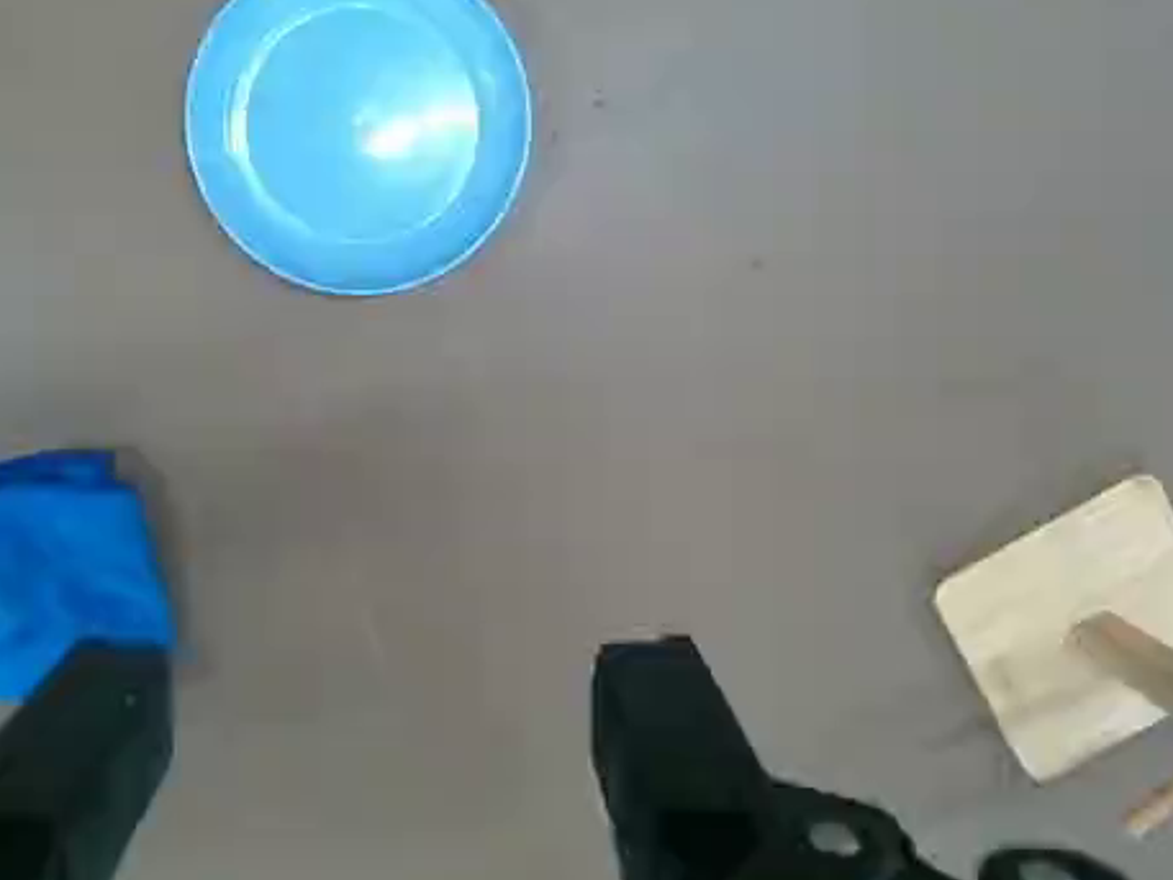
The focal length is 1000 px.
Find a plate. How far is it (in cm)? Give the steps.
Position in the image: (358, 119)
Endpoints: (186, 120), (532, 120)
Size in the image = 532 − 186 = 346 px
Actual size ≈ 19.9 cm
Distance from the camera = focal length × actual size ÷ size in the image = 1000 × 19.9 ÷ 346 = 57.5 cm
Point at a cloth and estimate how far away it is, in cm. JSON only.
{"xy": [57, 568], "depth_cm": 59.4}
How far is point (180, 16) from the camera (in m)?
0.580
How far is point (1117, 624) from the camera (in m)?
0.620
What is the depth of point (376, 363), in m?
0.611
